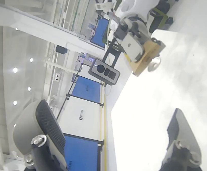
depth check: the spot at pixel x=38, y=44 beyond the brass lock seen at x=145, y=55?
Yes
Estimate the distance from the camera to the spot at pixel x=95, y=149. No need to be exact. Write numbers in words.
Two hundred forty-five centimetres
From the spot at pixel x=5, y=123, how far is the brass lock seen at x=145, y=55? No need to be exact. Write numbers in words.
Six hundred thirty-three centimetres
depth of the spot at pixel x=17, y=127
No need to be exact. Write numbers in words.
Eight centimetres
